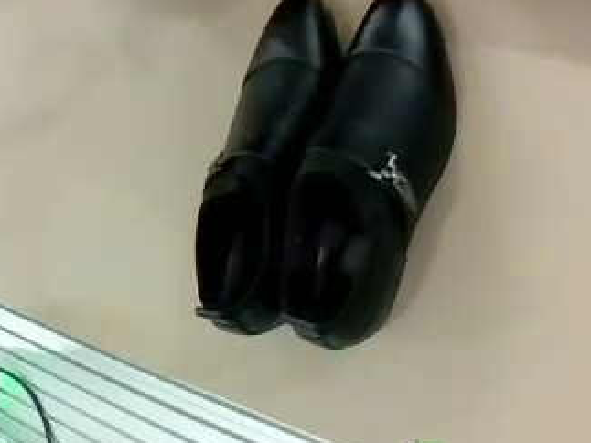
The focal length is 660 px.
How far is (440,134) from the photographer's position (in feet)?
1.536

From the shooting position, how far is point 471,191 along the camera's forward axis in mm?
482

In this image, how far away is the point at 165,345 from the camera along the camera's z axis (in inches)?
22.85

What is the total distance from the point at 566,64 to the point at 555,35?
24 mm

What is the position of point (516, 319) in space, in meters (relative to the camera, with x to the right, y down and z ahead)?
(0.163, 0.068, 0.462)

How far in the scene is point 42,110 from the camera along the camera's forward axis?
0.662m

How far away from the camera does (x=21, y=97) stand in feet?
2.217

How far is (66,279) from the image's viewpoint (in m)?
0.634

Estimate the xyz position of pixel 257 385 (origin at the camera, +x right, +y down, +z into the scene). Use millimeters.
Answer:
(-31, 137, 541)

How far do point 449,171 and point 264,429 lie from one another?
1.190 ft

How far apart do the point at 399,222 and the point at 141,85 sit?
1.000ft

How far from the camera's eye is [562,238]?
452 millimetres

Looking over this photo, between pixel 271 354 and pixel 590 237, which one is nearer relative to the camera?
pixel 590 237

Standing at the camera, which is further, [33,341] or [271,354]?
[33,341]

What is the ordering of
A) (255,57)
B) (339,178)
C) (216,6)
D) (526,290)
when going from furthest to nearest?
(216,6), (255,57), (526,290), (339,178)

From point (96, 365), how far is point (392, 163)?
52.2 cm

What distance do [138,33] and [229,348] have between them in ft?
1.032

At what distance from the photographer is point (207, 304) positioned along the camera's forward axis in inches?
17.96

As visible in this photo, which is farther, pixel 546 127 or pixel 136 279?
pixel 136 279

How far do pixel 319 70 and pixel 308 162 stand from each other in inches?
3.94

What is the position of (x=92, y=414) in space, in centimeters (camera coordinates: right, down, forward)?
(-25.6, 24.5, 78.5)

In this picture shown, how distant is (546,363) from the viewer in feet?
1.478

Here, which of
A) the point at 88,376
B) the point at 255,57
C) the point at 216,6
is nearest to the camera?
the point at 255,57
